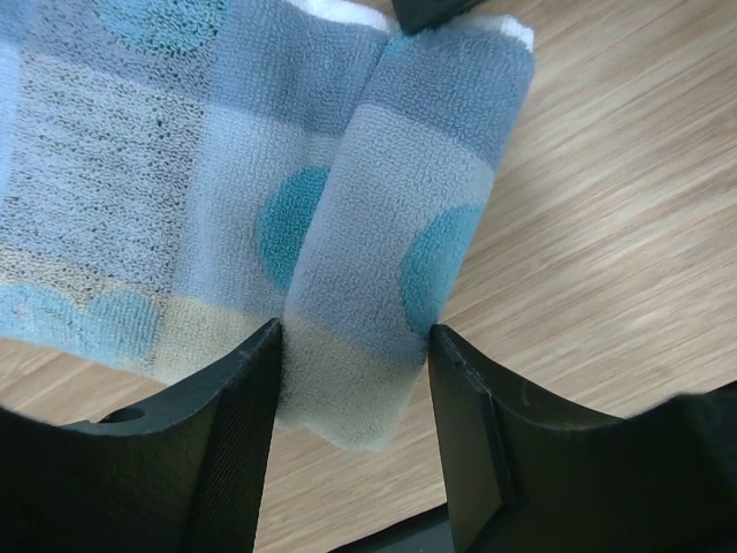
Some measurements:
If you measured straight from the short roll near column 402, row 230 to the spot at column 556, row 152 with a ruler, what would you get? Report lengths in centimeters. Answer in a sentence. distance from the short roll near column 402, row 230 to the spot at column 556, row 152 is roughly 5.8 cm
Could you estimate how far the spot at column 556, row 152 is from the camera? Report lengths in centimeters. Answer in a sentence. The image puts the spot at column 556, row 152 at a depth of 14.2 cm.
Okay, the spot at column 690, row 343 versus the short roll near column 402, row 230: which one's closer to the camera? Answer in a sentence. Between the spot at column 690, row 343 and the short roll near column 402, row 230, the one closer to the camera is the short roll near column 402, row 230.
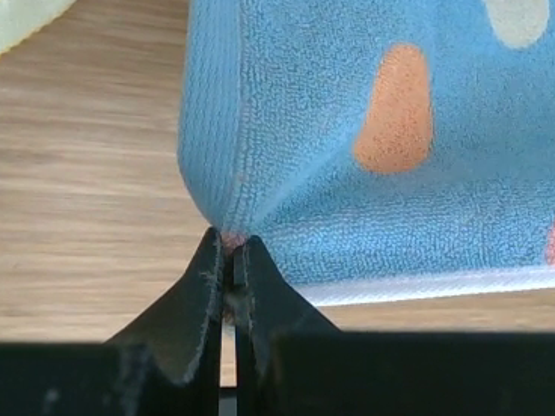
If you measured straight from the spot at column 340, row 232 to the spot at column 525, row 299 with a ruler, what would you get? Report lengths in centimeters. Answer in a sentence. distance from the spot at column 340, row 232 to the spot at column 525, row 299 is roughly 21.9 cm
Could you estimate how far the spot at column 264, row 335 is from the camera? Report lengths in centimeters. Answer in a sentence. The image puts the spot at column 264, row 335 at a depth of 8.3 cm.
Okay, the spot at column 91, row 330 versus the spot at column 525, row 299: which one's closer to the camera? Answer in a sentence. Between the spot at column 91, row 330 and the spot at column 525, row 299, the one closer to the camera is the spot at column 91, row 330.
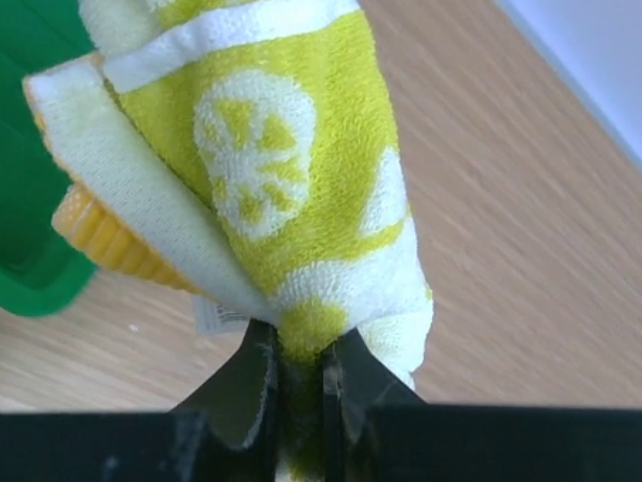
If you measured straight from the yellow towel near column 269, row 149 to the spot at column 224, row 163 with a ruler, what would you get? Report lengths in centimeters. Answer in a sentence. distance from the yellow towel near column 269, row 149 to the spot at column 224, row 163 is roughly 0.9 cm
Could you estimate how far the yellow towel near column 269, row 149 is from the camera? Report lengths in centimeters. Answer in a sentence. The image puts the yellow towel near column 269, row 149 at a depth of 10.5 cm.
Okay, the spot at column 224, row 163 versus the spot at column 88, row 342: which one's closer to the camera? Answer in a sentence. Between the spot at column 224, row 163 and the spot at column 88, row 342, the one closer to the camera is the spot at column 224, row 163.
